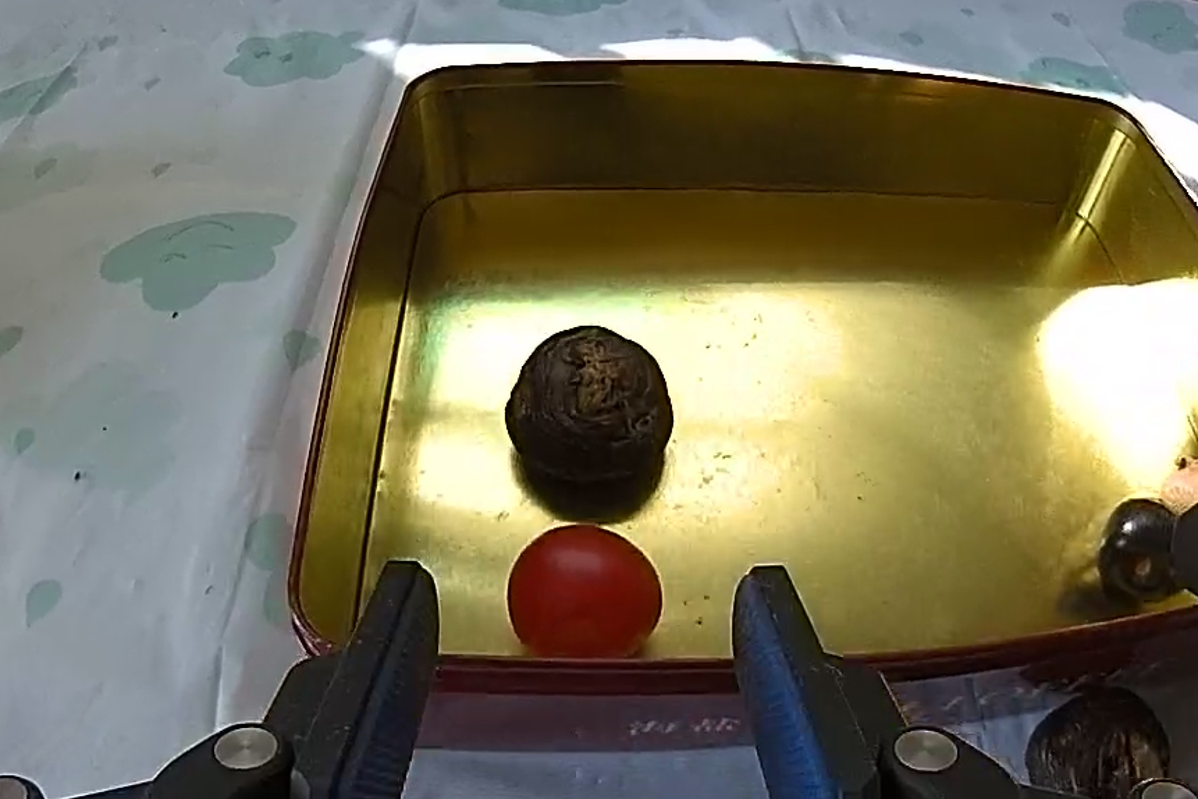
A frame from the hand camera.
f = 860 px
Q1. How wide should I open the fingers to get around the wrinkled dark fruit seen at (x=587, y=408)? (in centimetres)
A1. Looks like 3.8 cm.

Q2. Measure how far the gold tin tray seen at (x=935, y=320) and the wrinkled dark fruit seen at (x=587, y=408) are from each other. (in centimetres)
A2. That's roughly 11.7 cm.

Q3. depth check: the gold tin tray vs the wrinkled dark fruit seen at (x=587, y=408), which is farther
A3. It's the gold tin tray.

